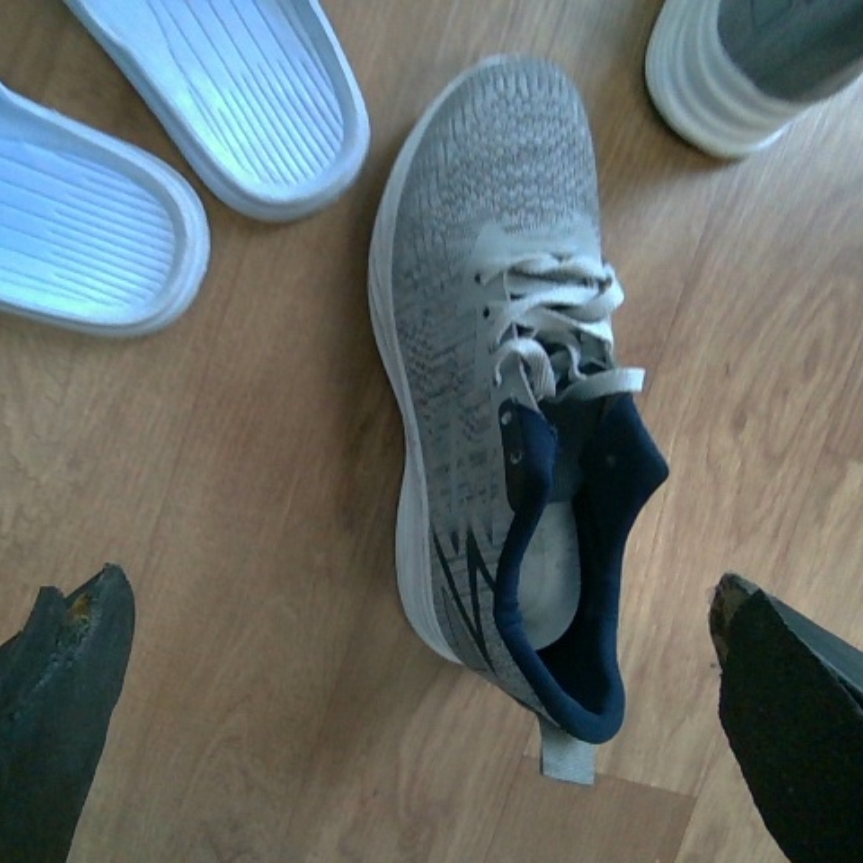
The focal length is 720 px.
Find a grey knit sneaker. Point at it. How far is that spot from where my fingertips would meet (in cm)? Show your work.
Where the fingertips would meet: pixel (415, 592), depth ~ 10.2 cm
Grey knit sneaker: pixel (536, 466), depth ~ 23.0 cm
Ahead = object depth - fingertip depth = 23.0 - 10.2 = 12.8 cm
Right of the fingertips ~ 5.0 cm
Down from the fingertips ~ -1.3 cm
Distance = sqrt(ahead**2 + right**2 + down**2) = sqrt(12.8**2 + 5.0**2 + (-1.3)**2) = 13.8 cm
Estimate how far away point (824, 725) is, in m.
0.077
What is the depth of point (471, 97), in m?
0.284
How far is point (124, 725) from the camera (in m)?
0.334
